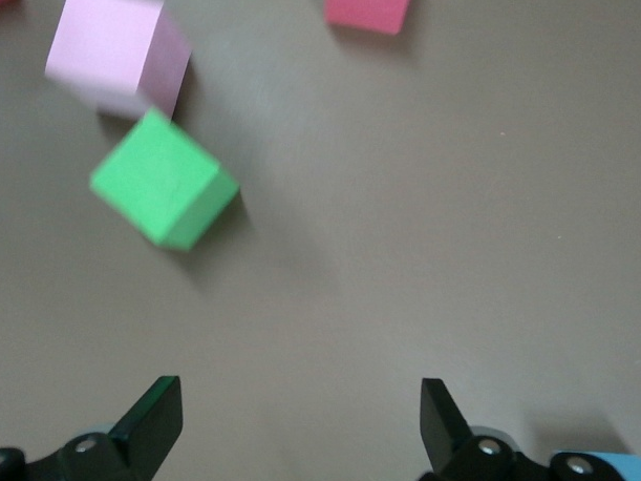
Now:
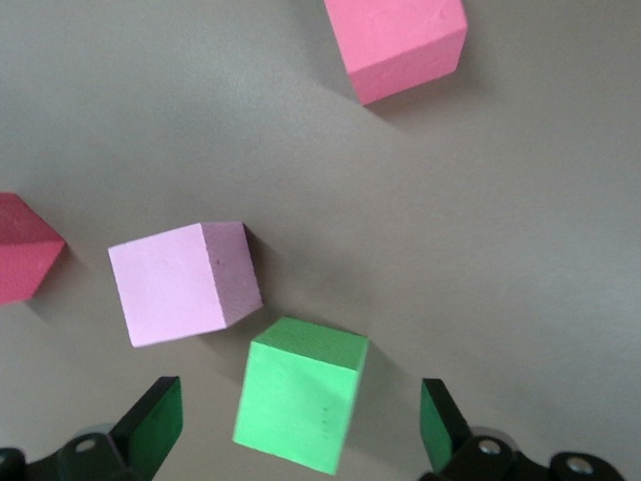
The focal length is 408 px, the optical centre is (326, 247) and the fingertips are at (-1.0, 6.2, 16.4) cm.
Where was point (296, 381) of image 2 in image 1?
[168, 157]
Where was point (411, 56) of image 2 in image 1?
out of view
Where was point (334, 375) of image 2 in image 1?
[199, 166]
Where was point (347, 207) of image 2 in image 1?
[278, 85]
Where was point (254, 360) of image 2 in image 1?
[142, 128]
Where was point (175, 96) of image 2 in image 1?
out of view
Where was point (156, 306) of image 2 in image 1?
[87, 46]
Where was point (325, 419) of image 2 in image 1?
[173, 195]
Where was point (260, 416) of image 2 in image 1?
[123, 173]
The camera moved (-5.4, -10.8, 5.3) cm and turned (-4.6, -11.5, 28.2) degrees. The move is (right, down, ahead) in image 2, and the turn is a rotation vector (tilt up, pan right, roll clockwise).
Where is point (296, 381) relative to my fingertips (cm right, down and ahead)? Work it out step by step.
Match in image 1: (168, 157)
Lens distortion: small
With the camera's turn undone = (168, 157) rotated by (4.6, 11.5, -28.2) degrees = (222, 193)
Shift in y = 193 - 381 = -188 px
Pixels from centre = 193 - 247 = -54 px
Depth = (focal length · move down - pixels from centre · move ahead) / shift = (408 · (-10.8) - (-54) · 5.3) / (-188) = (-4406.4 - (-286.2)) / (-188) = -4120.2 / (-188) = 21.9 cm
Right of the camera = (x - centre x) · depth / focal length = (296 - 326) · 21.9 / 408 = -1.6 cm
Down from the camera = (y - centre y) · depth / focal length = (381 - 247) · 21.9 / 408 = 7.2 cm
From the fingertips = (right, down, depth) - fingertips = (-1.6, 7.2, 21.9) - (-1.0, 6.2, 16.4) = (-0.6, 1.0, 5.5) cm
Would closing now pinch that exact spot? no
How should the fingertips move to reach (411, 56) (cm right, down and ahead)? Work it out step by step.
Match in image 1: out of view, so can't triangulate
Depth by eye ≈ 20.1 cm
Right of the camera = (x - centre x) · depth / focal length = (411 - 326) · 20.1 / 408 = 4.2 cm
Down from the camera = (y - centre y) · depth / focal length = (56 - 247) · 20.1 / 408 = -9.4 cm
From the fingertips = (right, down, depth) - fingertips = (4.2, -9.4, 20.1) - (-1.0, 6.2, 16.4) = (5.2, -15.6, 3.7) cm
Would closing now pinch that exact spot? no
